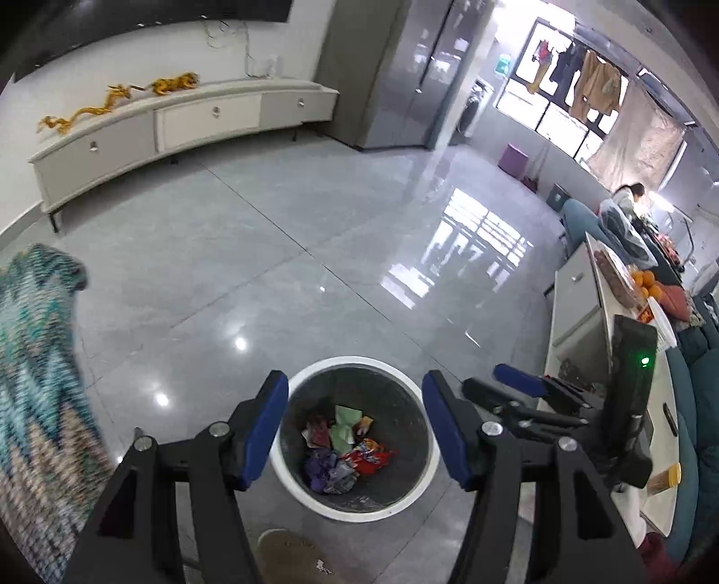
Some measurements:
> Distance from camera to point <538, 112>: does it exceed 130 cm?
Yes.
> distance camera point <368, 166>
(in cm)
156.5 cm, roughly.
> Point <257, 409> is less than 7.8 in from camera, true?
Yes.
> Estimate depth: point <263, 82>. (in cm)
It's 113.8 cm away.
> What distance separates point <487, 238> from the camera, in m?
Around 1.411 m.
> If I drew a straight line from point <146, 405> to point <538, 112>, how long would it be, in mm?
Close to 4296 mm.
